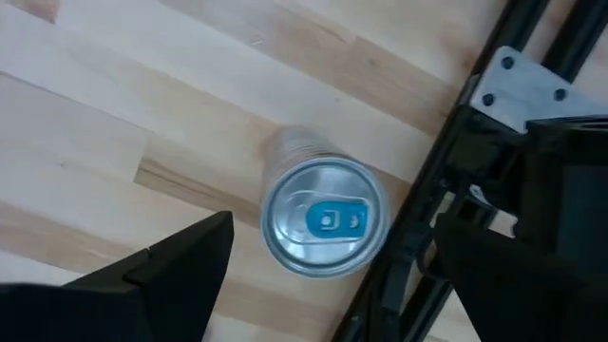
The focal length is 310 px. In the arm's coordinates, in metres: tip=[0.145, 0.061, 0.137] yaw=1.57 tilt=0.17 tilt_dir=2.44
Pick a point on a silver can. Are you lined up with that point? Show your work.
Silver can: pixel (326, 215)
Where the gripper would land: (332, 213)
Offset right in the image ≈ -0.003 m
Offset up in the image ≈ -0.001 m
Image right, in the arm's axes = (cos(yaw), sin(yaw)) = (cos(1.57), sin(1.57)) = (0.001, 1.000)
Image up, in the arm's axes = (-sin(yaw), cos(yaw)) = (-1.000, 0.001)
Move = offset right × image right + offset up × image up = -0.003 × (0.001, 1.000) + (-0.001) × (-1.000, 0.001) = (0.001, -0.003) m
Goal = tip + move = (0.145, 0.061) + (0.001, -0.003) = (0.146, 0.058) m
Length of the move = √(0.001² + (-0.003)²) = 0.003 m
Lined up (within 0.02 m)? 0.003 < 0.02, so yes
